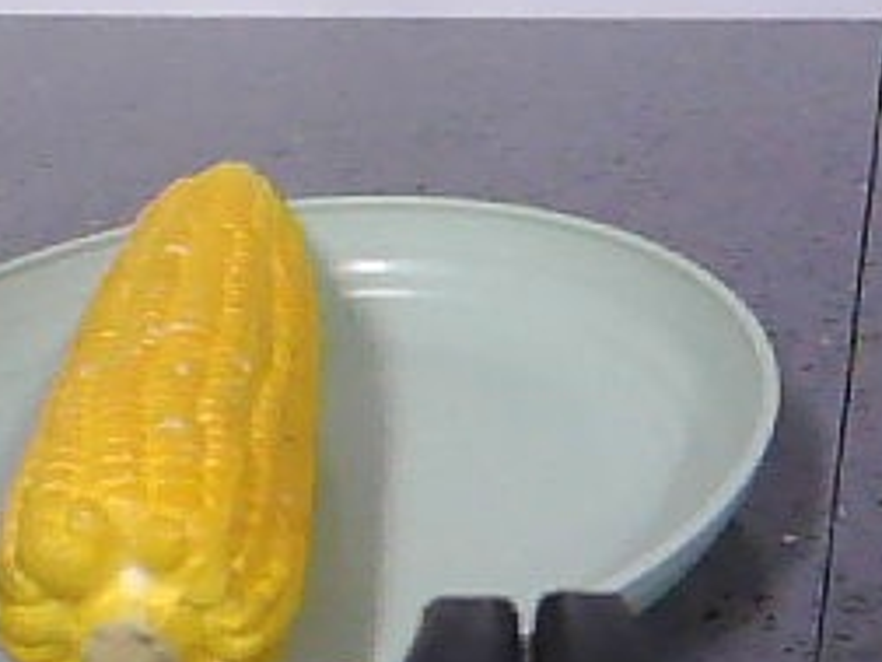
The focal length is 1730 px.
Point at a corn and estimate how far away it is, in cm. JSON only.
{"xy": [152, 555], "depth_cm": 26.0}
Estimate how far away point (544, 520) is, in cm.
32.3
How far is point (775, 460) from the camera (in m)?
0.350
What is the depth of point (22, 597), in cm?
26.1
